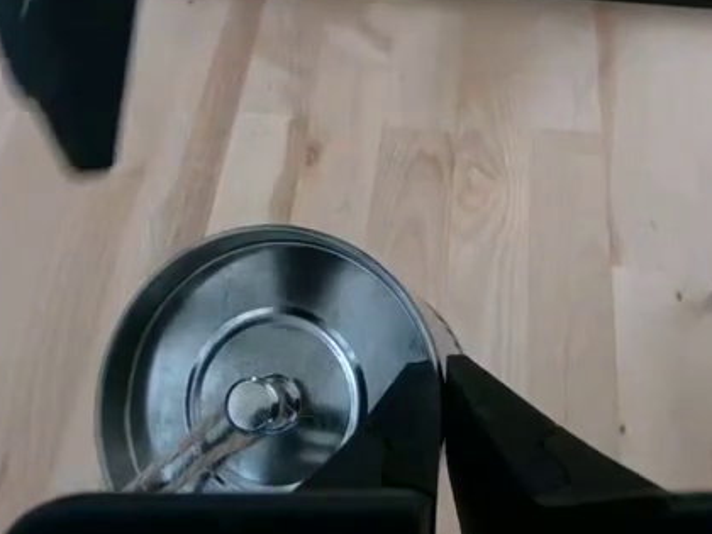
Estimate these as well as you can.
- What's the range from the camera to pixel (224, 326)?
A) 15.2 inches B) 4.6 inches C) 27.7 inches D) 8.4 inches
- B)
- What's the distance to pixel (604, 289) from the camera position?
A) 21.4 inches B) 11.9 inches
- B)
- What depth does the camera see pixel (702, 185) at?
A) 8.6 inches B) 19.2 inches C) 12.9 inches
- C)
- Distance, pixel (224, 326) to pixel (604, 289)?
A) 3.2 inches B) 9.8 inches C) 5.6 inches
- B)
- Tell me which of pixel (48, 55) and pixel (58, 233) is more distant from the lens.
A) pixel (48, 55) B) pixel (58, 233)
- B)
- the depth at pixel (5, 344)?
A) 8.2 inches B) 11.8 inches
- B)
